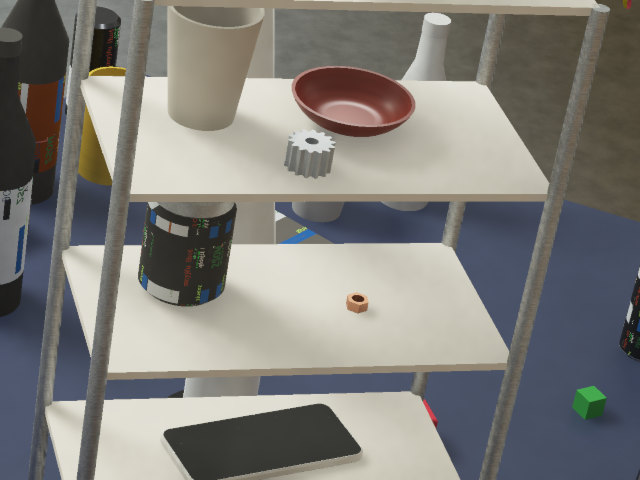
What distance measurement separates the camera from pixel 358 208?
101.42 inches

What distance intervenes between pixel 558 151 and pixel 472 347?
19.5 centimetres

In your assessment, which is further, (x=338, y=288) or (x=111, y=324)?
(x=338, y=288)

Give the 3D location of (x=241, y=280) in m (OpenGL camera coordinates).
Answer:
(-0.063, -0.033, -1.815)

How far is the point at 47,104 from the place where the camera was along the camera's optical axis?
2.414m

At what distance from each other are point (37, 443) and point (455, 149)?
458 mm

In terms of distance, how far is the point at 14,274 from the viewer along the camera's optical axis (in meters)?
2.265

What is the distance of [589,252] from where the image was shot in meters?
2.571

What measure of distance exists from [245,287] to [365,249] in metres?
0.129

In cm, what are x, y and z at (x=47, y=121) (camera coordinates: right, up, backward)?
(-29.3, 12.7, -242.7)

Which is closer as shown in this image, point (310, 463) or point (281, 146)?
point (281, 146)

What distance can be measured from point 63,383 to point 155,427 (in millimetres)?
330

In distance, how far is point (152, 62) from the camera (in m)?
4.748

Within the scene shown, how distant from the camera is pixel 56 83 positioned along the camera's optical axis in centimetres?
240.9

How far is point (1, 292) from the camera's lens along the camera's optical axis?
226.5cm

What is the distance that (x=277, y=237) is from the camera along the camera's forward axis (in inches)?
97.08

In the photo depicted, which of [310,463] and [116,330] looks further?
[310,463]
